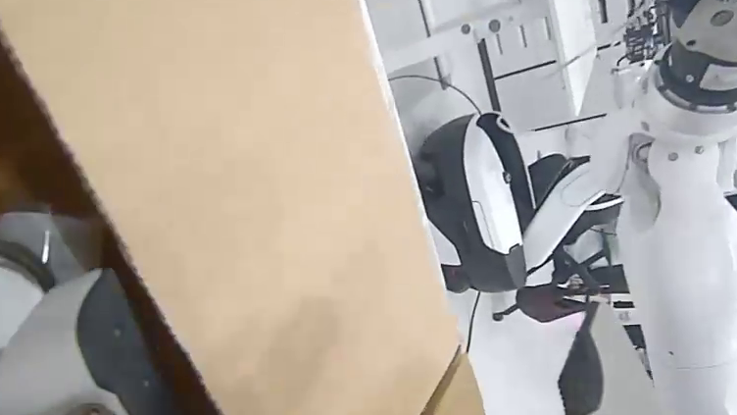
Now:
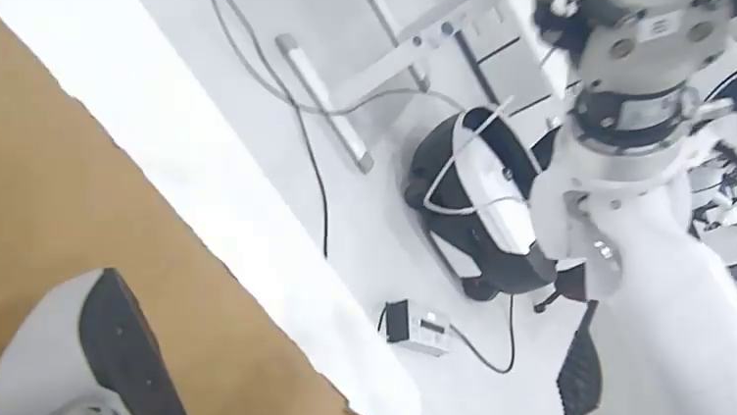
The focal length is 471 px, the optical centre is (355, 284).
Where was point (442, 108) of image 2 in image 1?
[458, 106]
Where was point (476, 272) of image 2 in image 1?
[457, 261]
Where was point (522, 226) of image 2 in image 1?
[508, 228]
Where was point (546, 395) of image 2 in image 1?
[487, 394]
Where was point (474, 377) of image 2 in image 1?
hidden
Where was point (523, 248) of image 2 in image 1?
[505, 248]
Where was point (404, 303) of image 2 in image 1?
hidden
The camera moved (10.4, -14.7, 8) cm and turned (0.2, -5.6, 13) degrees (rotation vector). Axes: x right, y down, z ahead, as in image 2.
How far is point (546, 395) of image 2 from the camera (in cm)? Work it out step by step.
Match in image 1: (487, 394)
Lens distortion: small
Corrected for the turn = (487, 394) rotated by (-0.2, 5.6, -13) degrees = (561, 361)
Shift in y = 361 − 395 = -34 px
Pixels from centre = 361 − 284 = 77 px
Depth = (focal length × move down − pixels from centre × move ahead) / shift = (471 × (-14.7) − 77 × 8) / (-34) = (-6923.7 − 616) / (-34) = -7539.7 / (-34) = 221.8 cm
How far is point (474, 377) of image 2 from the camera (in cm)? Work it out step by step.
Match in image 1: hidden, so can't triangulate
Estimated depth ≈ 177.2 cm
